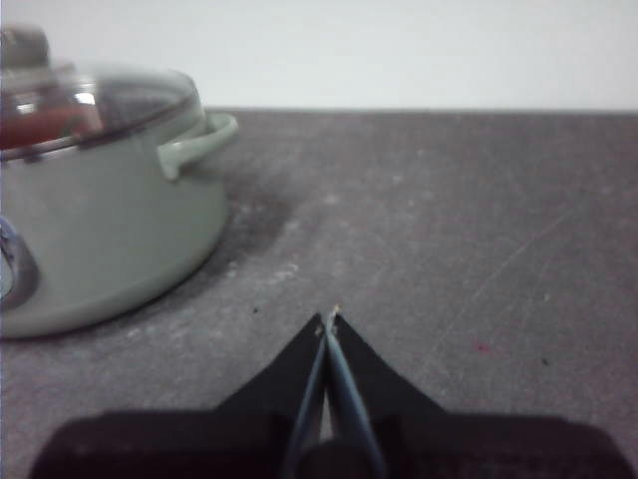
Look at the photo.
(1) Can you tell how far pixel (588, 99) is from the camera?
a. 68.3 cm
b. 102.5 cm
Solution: a. 68.3 cm
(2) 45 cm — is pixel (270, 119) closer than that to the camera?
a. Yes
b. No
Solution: b. No
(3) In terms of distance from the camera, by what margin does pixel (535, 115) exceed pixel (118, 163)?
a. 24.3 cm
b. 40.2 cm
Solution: b. 40.2 cm
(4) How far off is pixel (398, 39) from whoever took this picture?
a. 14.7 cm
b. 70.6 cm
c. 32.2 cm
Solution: b. 70.6 cm
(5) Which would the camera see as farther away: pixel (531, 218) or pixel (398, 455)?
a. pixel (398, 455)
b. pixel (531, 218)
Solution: b. pixel (531, 218)
